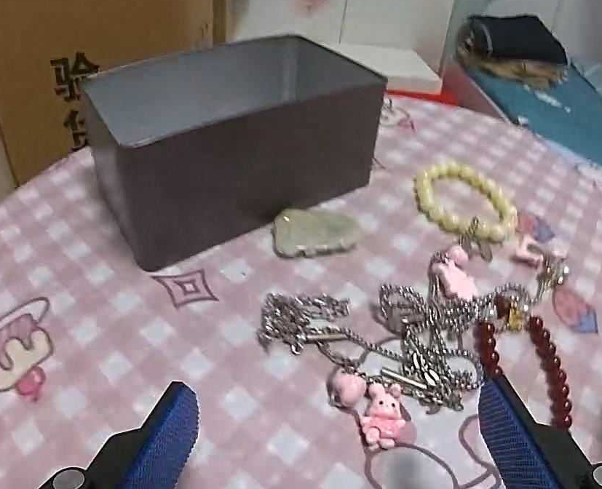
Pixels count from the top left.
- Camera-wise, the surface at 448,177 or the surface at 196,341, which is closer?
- The surface at 196,341
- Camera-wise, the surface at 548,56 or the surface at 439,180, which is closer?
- The surface at 439,180
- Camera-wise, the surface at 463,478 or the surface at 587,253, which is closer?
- The surface at 463,478
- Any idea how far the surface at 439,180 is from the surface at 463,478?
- 7.5 in
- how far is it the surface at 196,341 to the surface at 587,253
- 9.0 in
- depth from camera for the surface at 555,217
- 10.3 in
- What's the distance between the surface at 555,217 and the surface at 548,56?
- 50.3 in
